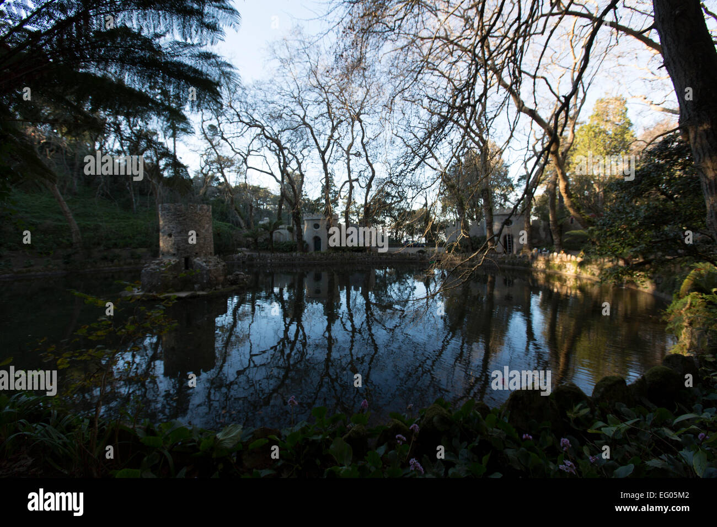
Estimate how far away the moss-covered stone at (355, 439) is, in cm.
257.4
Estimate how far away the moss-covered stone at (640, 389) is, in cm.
326.4
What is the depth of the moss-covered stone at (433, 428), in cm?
255.5
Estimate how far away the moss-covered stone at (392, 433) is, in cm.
263.5
